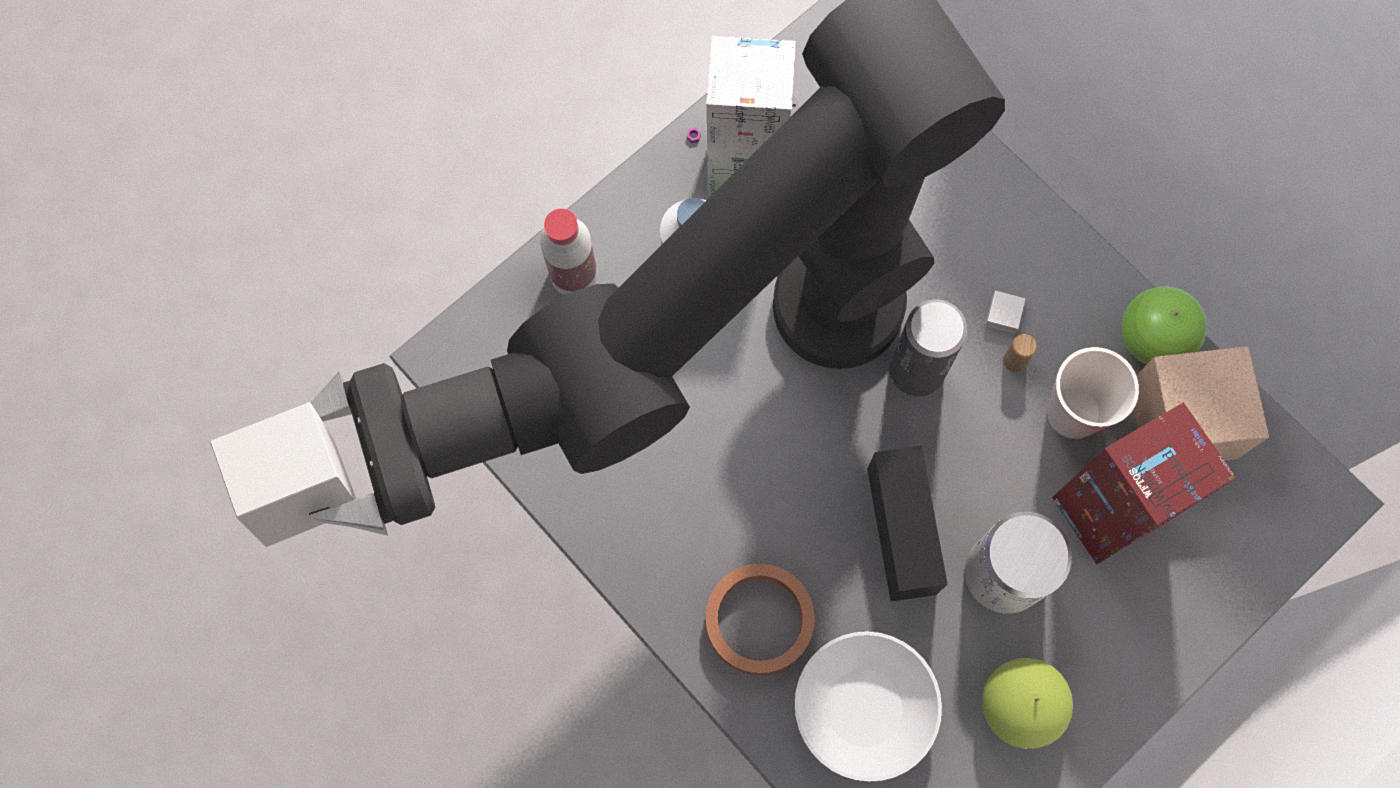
(1) From the camera, how far is the box at pixel (745, 100)?
Solution: 1.27 m
(2) Judging from the image, how far is the can at pixel (1018, 562) from the surface at (68, 378)?
Solution: 1.57 m
(3) Which of the cup at pixel (1091, 393) and the surface at (320, 487) is at the front, depth-wise?
Solution: The surface at (320, 487)
(4) What's the 3D distance the surface at (879, 756) to the surface at (865, 668)?
Solution: 0.08 m
